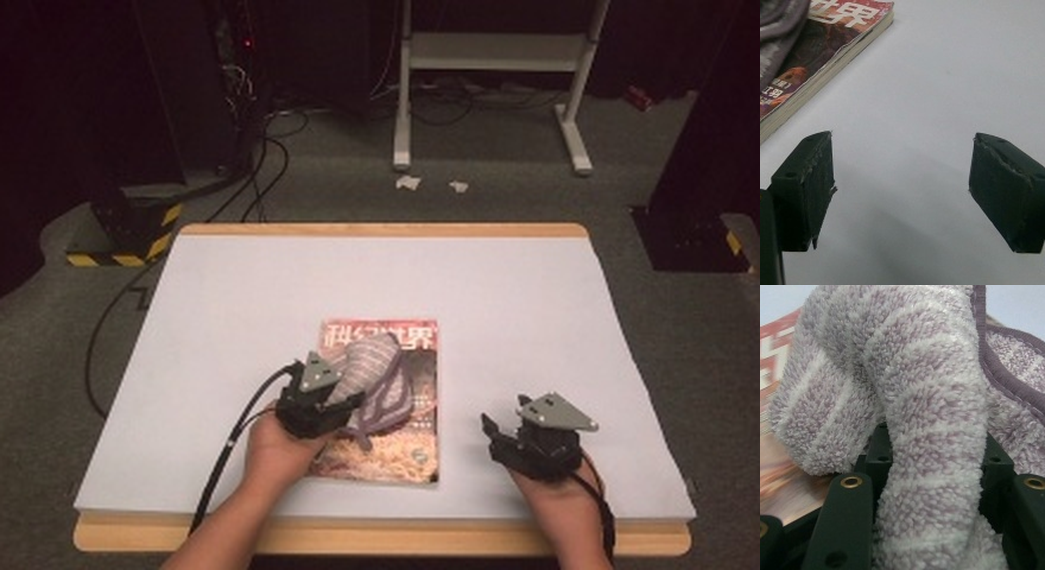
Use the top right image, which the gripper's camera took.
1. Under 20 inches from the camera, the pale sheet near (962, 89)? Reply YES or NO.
YES
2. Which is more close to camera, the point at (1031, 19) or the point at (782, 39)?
the point at (782, 39)
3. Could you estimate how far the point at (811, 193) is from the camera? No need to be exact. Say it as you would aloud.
three inches
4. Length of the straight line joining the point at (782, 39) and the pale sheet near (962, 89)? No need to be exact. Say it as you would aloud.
five inches
